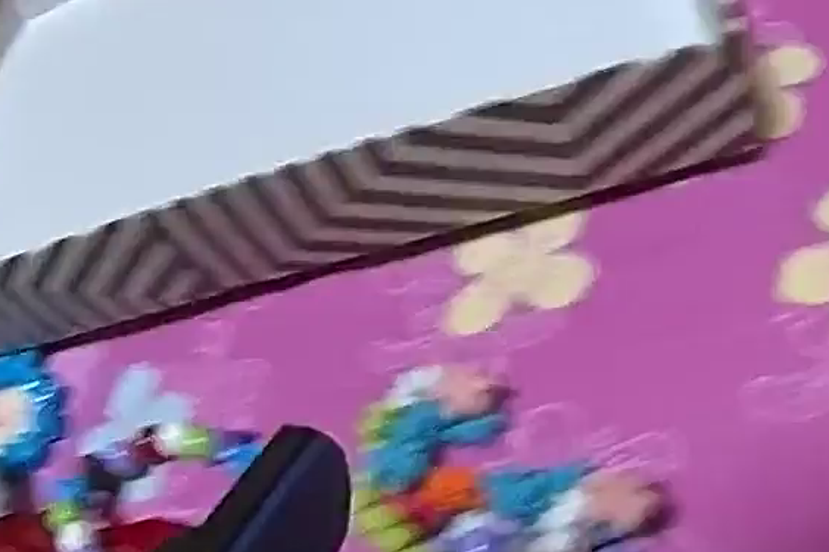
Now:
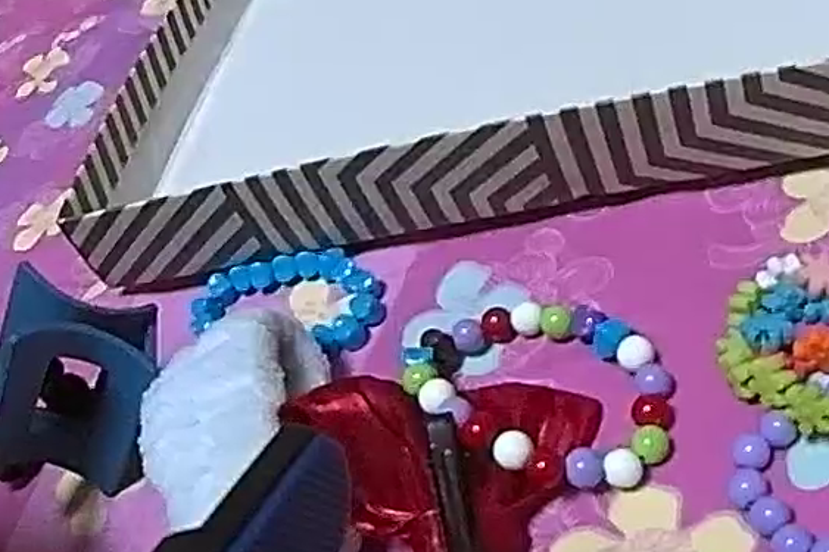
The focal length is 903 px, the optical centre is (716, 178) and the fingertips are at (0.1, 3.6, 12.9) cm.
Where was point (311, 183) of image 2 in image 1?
out of view
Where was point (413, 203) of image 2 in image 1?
[75, 306]
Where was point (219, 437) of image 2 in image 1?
out of view
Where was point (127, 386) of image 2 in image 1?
out of view
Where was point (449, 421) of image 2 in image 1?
out of view
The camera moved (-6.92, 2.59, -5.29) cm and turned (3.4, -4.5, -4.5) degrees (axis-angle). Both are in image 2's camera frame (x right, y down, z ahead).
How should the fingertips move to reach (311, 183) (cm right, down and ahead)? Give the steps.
In image 1: out of view, so can't triangulate
Estimated depth ≈ 25.2 cm
Right of the camera ≈ -12.2 cm
Down from the camera ≈ 0.1 cm
From the fingertips = (right, down, depth) - fingertips = (-12.2, 0.1, 25.2) - (0.1, 3.6, 12.9) = (-12.3, -3.5, 12.3) cm
If I closed now, would that point be between the fingertips? no
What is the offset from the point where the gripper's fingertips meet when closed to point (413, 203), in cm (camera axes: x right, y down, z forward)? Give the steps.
In image 1: (75, 306)
Lens distortion: too large to triangulate
Estimated depth ≈ 26.2 cm
Right of the camera ≈ -9.2 cm
Down from the camera ≈ 0.8 cm
From the fingertips = (right, down, depth) - fingertips = (-9.2, 0.8, 26.2) - (0.1, 3.6, 12.9) = (-9.3, -2.8, 13.3) cm
If I closed now, would that point be between the fingertips? no
